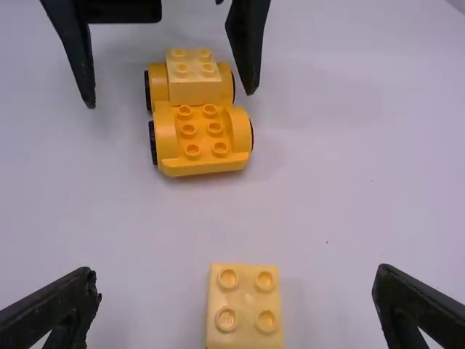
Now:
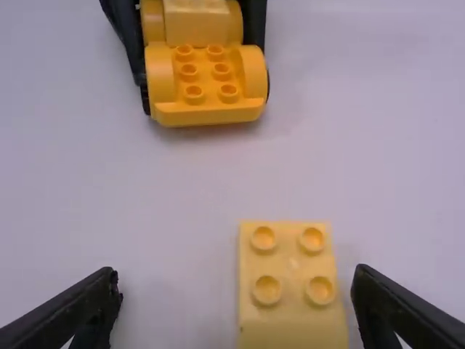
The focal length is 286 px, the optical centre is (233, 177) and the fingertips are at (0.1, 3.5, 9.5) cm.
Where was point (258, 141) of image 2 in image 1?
[243, 186]
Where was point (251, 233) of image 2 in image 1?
[219, 274]
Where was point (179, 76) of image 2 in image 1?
[181, 134]
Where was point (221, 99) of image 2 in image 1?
[214, 155]
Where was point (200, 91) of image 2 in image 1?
[198, 149]
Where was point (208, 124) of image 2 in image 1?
[202, 173]
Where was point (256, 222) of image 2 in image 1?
[224, 266]
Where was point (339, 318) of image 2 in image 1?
[280, 342]
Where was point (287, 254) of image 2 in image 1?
[244, 292]
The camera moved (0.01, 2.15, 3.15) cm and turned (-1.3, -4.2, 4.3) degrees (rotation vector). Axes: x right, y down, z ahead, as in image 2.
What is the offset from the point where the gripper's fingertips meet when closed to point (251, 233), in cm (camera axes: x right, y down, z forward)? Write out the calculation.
Same point in image 1: (219, 274)
Lens distortion: small
With the camera's turn undone = (219, 274) rotated by (1.3, 4.2, -4.3) degrees = (247, 267)
Disparity in y = 267 − 233 = 34 px
Pixels from centre = 267 − 177 = 90 px
Depth = (focal length × move down − pixels from centre × move ahead) / disparity = (286 × 2.15 − 90 × 3.15) / 34 = (614.9 − 283.5) / 34 = 331.4 / 34 = 9.7 cm
Right of the camera = (x − centre x) × depth / focal length = (251 − 233) × 9.7 / 286 = 0.6 cm
Down from the camera = (y − centre y) × depth / focal length = (233 − 177) × 9.7 / 286 = 1.9 cm
Offset = (right, down, depth) − fingertips = (0.6, 1.9, 9.7) − (0.1, 3.5, 9.5) = (0.5, -1.6, 0.2) cm
Is that point where the fingertips would close? maybe
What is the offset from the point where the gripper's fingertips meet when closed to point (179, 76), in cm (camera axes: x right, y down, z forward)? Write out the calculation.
Same point in image 1: (181, 134)
Lens distortion: small
With the camera's turn undone = (181, 134) rotated by (1.3, 4.2, -4.3) degrees = (199, 131)
Disparity in y = 131 − 76 = 55 px
Pixels from centre = 131 − 177 = -46 px
Depth = (focal length × move down − pixels from centre × move ahead) / disparity = (286 × 2.15 − (-46) × 3.15) / 55 = (614.9 − (-144.9)) / 55 = 759.8 / 55 = 13.8 cm
Right of the camera = (x − centre x) × depth / focal length = (179 − 233) × 13.8 / 286 = -2.6 cm
Down from the camera = (y − centre y) × depth / focal length = (76 − 177) × 13.8 / 286 = -4.9 cm
Offset = (right, down, depth) − fingertips = (-2.6, -4.9, 13.8) − (0.1, 3.5, 9.5) = (-2.7, -8.4, 4.3) cm
Is that point where the fingertips would close? no
